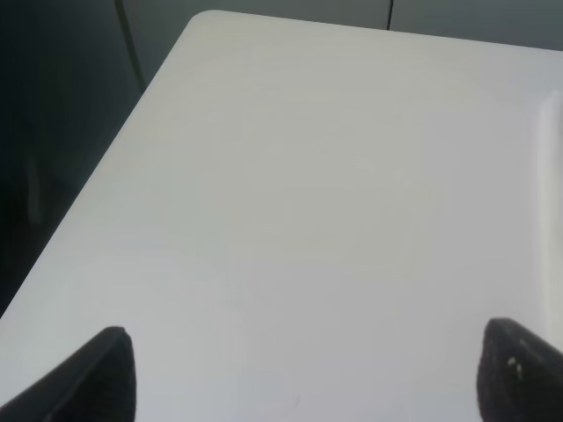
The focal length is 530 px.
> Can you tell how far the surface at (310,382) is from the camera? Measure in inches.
I'd say 14 inches.
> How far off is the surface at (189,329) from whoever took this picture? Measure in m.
Depth: 0.38 metres.
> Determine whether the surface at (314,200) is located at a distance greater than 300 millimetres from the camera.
yes
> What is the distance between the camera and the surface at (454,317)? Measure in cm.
The surface at (454,317) sits about 39 centimetres away.
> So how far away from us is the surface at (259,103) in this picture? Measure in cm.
About 54 centimetres from the camera.
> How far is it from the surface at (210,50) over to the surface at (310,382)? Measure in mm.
Around 397 millimetres.
